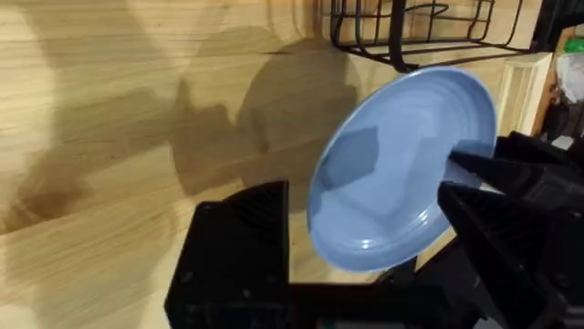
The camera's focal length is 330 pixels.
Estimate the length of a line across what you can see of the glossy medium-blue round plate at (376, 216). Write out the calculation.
Actual size ≈ 16.4 cm
Edges: (332, 263), (468, 73)
Apparent size = √((468 - 332)² + (263 - 73)²) = 234 px
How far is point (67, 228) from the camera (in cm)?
22.1
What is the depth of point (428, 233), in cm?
27.2
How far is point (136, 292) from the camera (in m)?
0.269
